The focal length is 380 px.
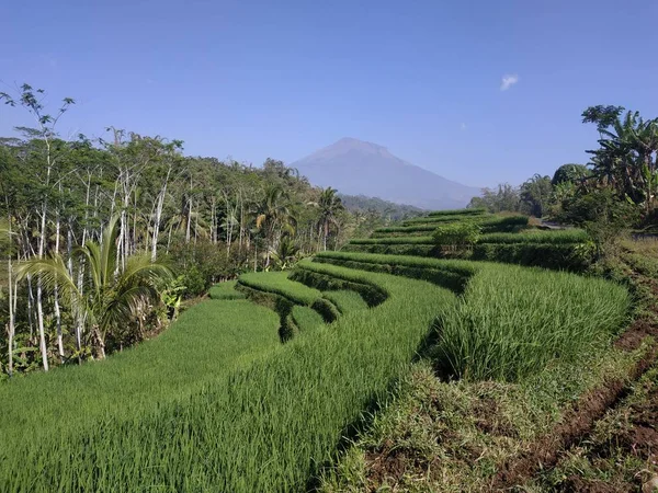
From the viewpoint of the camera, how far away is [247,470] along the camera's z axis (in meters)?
2.52

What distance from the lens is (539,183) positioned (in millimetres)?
50344

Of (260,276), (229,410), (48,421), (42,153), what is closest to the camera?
(229,410)

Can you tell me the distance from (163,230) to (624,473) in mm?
28830

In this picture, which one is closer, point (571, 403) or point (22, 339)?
point (571, 403)

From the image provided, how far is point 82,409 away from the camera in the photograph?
18.5 feet

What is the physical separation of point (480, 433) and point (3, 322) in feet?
39.6

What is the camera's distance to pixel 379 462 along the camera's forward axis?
276 centimetres

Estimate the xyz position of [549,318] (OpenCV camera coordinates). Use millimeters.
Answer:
(2458, 799, 4219)

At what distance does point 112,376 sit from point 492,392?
728cm

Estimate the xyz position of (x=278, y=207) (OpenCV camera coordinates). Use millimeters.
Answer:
(-3351, -2558, 24922)

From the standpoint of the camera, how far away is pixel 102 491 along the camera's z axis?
88.0 inches

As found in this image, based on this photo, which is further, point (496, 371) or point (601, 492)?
point (496, 371)

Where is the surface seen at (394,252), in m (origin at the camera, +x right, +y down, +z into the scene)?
(3.01, 0.28, 17.52)

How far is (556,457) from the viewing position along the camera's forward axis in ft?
8.91

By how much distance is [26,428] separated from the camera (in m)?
4.88

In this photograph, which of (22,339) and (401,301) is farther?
(22,339)

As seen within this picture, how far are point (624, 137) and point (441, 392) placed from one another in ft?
83.7

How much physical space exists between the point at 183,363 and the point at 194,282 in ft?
40.6

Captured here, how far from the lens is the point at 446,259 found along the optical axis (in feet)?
46.2

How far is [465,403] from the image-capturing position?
10.4ft

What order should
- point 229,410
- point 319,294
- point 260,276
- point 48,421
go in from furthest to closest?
1. point 260,276
2. point 319,294
3. point 48,421
4. point 229,410

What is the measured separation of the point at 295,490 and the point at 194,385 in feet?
7.30
